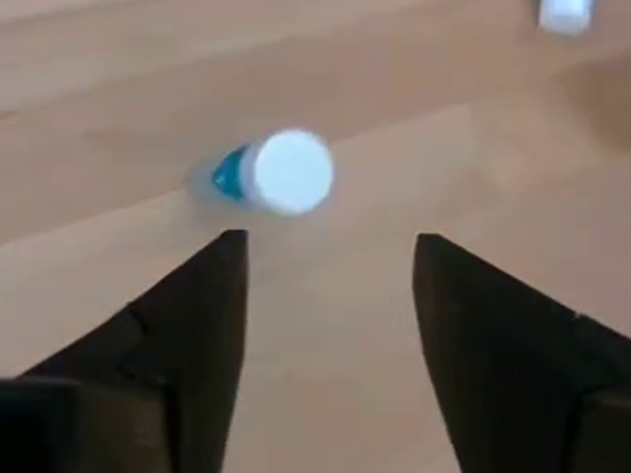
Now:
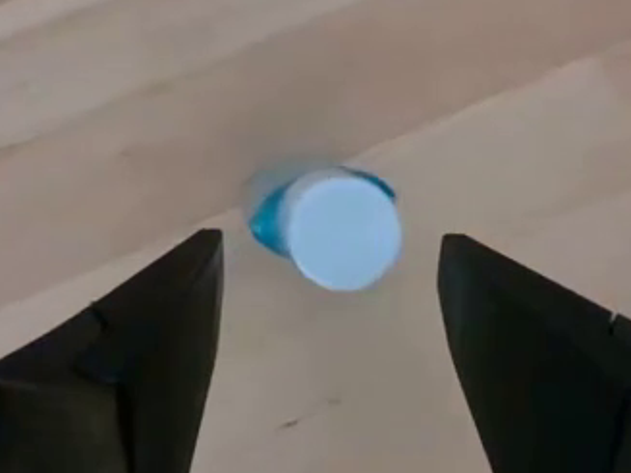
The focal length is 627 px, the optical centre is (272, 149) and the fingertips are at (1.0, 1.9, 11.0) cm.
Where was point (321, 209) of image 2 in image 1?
[280, 157]
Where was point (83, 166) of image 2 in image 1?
[50, 141]
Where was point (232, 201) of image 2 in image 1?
[177, 184]
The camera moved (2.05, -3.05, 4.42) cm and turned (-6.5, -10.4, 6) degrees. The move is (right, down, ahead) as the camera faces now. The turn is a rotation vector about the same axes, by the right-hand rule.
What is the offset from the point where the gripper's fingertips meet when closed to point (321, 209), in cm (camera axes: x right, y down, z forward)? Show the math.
Same point in image 1: (280, 157)
Lens distortion: small
With the camera's turn undone = (280, 157) rotated by (6.5, 10.4, -6) degrees = (393, 78)
Parallax in y = 78 − 209 = -131 px
Pixels from centre = 78 − 149 = -71 px
Depth = (focal length × move down − pixels from centre × move ahead) ÷ parallax = (627 × (-3.05) − (-71) × 4.42) ÷ (-131) = (-1912.35 − (-313.82)) ÷ (-131) = -1598.53 ÷ (-131) = 12.2 cm
Right of the camera = (x − centre x) × depth ÷ focal length = (321 − 272) × 12.2 ÷ 627 = 1.0 cm
Down from the camera = (y − centre y) × depth ÷ focal length = (209 − 149) × 12.2 ÷ 627 = 1.2 cm
From the fingertips = (right, down, depth) − fingertips = (1.0, 1.2, 12.2) − (1.0, 1.9, 11.0) = (0.0, -0.7, 1.2) cm
Between the fingers? maybe
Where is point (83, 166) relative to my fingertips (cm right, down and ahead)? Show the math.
Same point in image 1: (50, 141)
Lens distortion: small
With the camera's turn undone = (50, 141) rotated by (6.5, 10.4, -6) degrees = (167, 88)
Parallax in x = 167 − 83 = 84 px
Pixels from centre = 167 − 272 = -105 px
Depth = (focal length × move right − pixels from centre × move ahead) ÷ parallax = (627 × 2.05 − (-105) × 4.42) ÷ 84 = (1285.35 − (-464.1)) ÷ 84 = 1749.45 ÷ 84 = 20.8 cm
Right of the camera = (x − centre x) × depth ÷ focal length = (83 − 272) × 20.8 ÷ 627 = -6.3 cm
Down from the camera = (y − centre y) × depth ÷ focal length = (166 − 149) × 20.8 ÷ 627 = 0.6 cm
From the fingertips = (right, down, depth) − fingertips = (-6.3, 0.6, 20.8) − (1.0, 1.9, 11.0) = (-7.3, -1.3, 9.8) cm
Between the fingers? no
